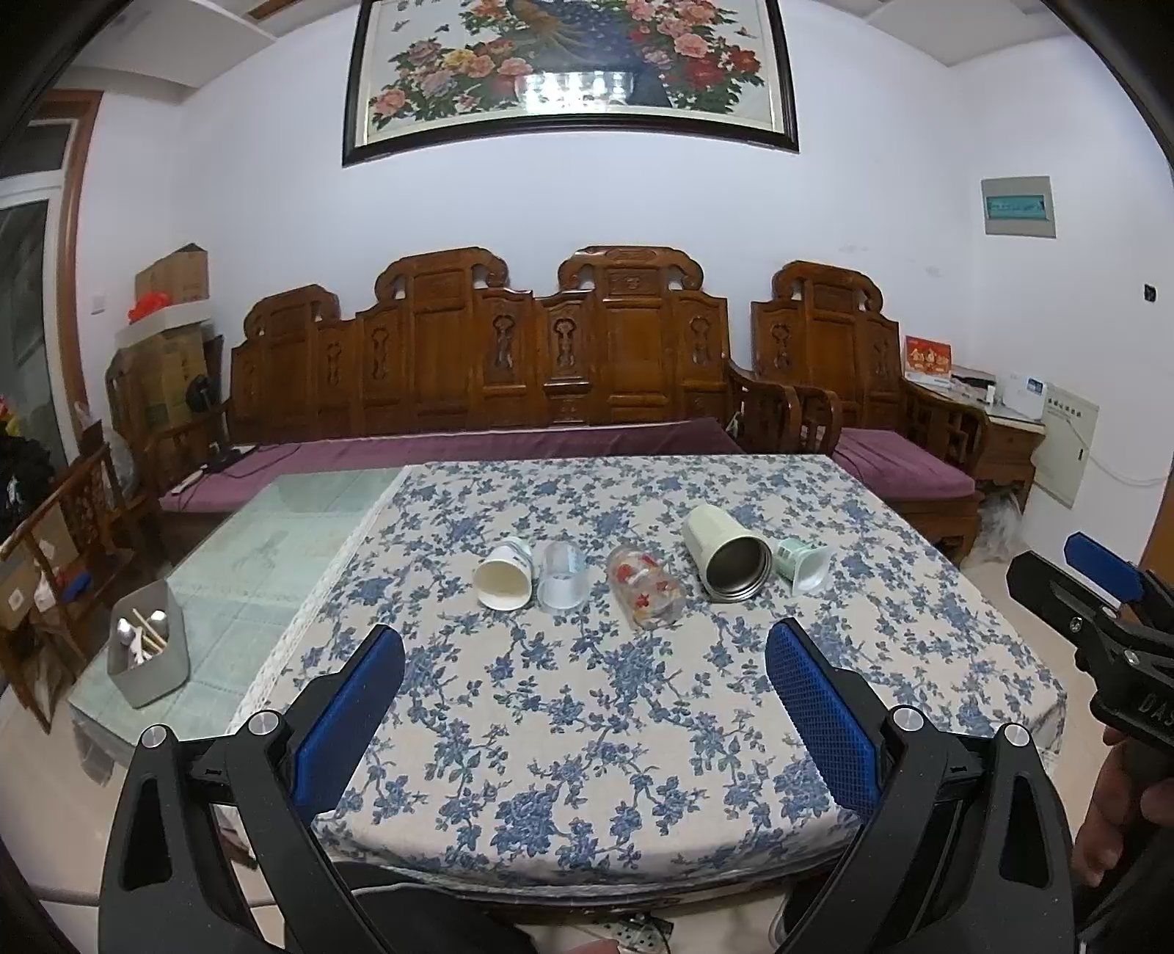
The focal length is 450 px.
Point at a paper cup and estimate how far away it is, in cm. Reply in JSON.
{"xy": [503, 581], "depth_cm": 51.8}
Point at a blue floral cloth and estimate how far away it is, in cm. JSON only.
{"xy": [572, 756], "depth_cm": 34.5}
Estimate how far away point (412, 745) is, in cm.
34.5
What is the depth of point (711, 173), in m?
1.324
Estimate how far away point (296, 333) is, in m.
1.497
